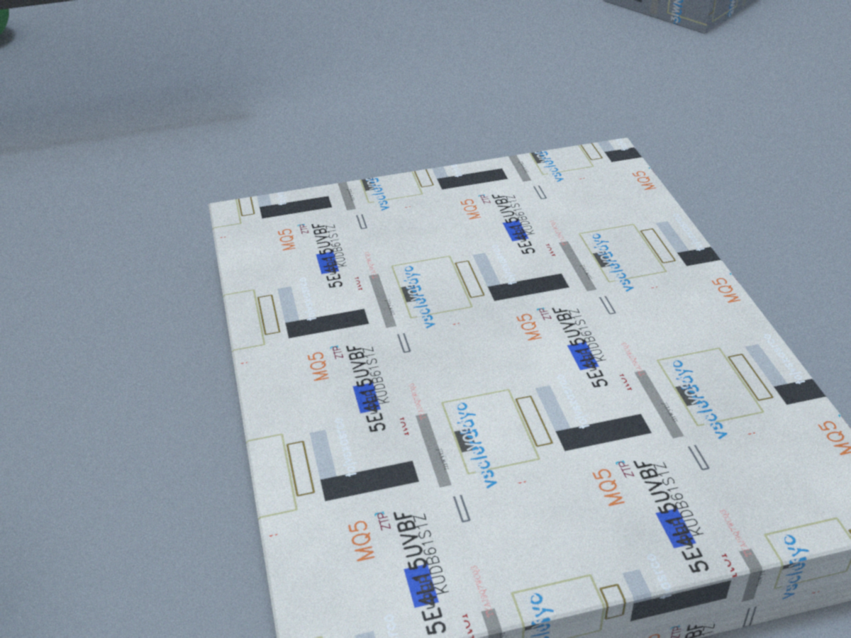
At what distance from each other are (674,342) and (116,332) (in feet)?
0.707

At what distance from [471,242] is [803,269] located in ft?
0.468

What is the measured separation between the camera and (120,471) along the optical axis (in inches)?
14.02

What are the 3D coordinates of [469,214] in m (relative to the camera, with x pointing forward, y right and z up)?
(0.415, 0.018, 0.042)

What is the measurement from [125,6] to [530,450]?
1.500ft

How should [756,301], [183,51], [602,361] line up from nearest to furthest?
1. [602,361]
2. [756,301]
3. [183,51]

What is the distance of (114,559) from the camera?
0.328 metres

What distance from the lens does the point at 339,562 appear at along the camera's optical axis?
0.290 meters

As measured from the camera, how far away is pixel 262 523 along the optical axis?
0.301 m

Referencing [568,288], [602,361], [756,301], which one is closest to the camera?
[602,361]

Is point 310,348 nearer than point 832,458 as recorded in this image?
No

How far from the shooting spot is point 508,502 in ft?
0.998

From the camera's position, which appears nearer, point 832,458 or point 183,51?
point 832,458

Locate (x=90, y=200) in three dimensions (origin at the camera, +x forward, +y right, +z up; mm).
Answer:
(482, -156, 55)

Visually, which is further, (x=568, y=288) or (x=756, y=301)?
(x=756, y=301)

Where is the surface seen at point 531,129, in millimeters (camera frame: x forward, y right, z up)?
(521, 53, 95)

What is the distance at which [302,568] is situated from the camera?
288 millimetres

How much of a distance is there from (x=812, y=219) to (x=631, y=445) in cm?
19.2

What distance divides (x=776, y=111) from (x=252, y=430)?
338mm

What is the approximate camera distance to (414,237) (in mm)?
404

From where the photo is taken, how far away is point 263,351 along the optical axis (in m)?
0.357

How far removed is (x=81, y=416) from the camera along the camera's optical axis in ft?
1.235

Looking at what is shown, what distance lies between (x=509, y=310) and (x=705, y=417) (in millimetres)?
80
